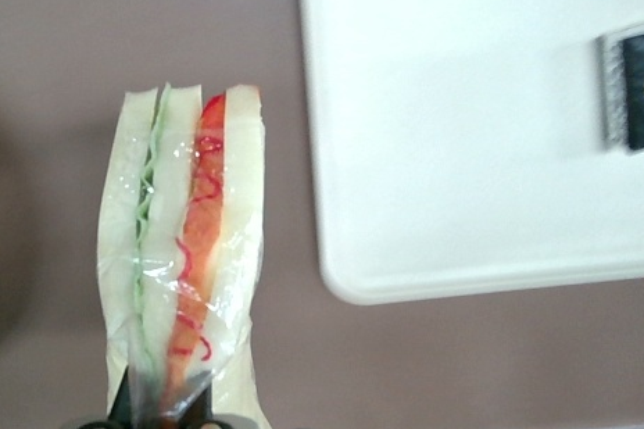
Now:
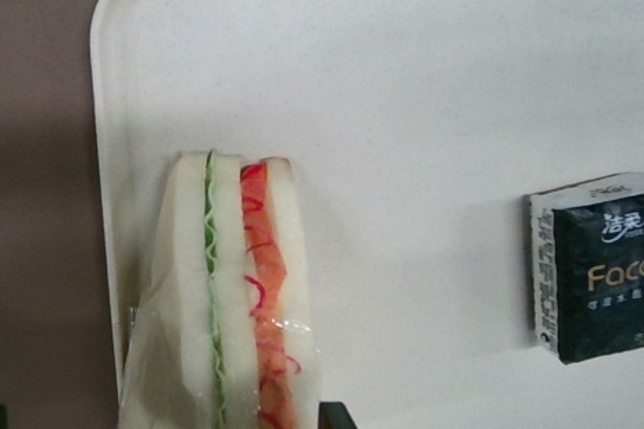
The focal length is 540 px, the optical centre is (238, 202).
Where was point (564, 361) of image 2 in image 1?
[631, 150]
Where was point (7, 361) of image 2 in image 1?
hidden
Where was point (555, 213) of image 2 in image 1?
[619, 43]
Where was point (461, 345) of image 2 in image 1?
[551, 152]
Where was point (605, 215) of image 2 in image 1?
out of view
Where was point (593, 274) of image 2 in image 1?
out of view
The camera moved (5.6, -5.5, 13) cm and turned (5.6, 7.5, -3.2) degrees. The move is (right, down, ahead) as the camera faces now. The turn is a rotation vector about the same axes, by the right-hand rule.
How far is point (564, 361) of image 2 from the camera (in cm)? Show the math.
Match in image 1: (631, 150)
Lens distortion: small
Without the rotation = (631, 150) rotated by (-5.6, -7.5, 3.2) degrees = (532, 223)
Disparity in y = 223 − 361 = -138 px
Pixels from centre = 223 − 202 = 21 px
Depth = (focal length × move down − pixels from centre × move ahead) / disparity = (540 × (-5.5) − 21 × 13) / (-138) = (-2970 − 273) / (-138) = -3243 / (-138) = 23.5 cm
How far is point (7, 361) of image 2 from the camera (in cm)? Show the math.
Match in image 1: hidden, so can't triangulate
Depth ≈ 23.8 cm
